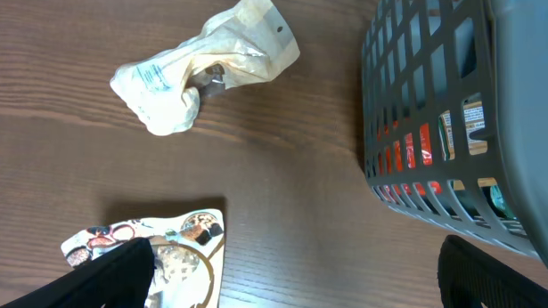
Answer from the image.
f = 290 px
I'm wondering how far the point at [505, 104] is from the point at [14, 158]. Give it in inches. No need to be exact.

Approximately 18 inches.

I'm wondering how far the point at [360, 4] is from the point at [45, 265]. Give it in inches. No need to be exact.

Approximately 20 inches.

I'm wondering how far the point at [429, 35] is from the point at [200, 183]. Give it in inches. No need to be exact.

Approximately 11 inches.

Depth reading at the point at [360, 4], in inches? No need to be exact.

I'd say 15 inches.

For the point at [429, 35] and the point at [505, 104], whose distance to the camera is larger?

The point at [429, 35] sits farther back.

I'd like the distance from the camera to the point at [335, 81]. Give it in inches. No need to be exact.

The camera is 15 inches from the point at [335, 81].

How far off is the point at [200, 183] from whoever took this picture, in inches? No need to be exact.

Close to 14 inches.

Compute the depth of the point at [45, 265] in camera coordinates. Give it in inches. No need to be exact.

Maybe 13 inches.

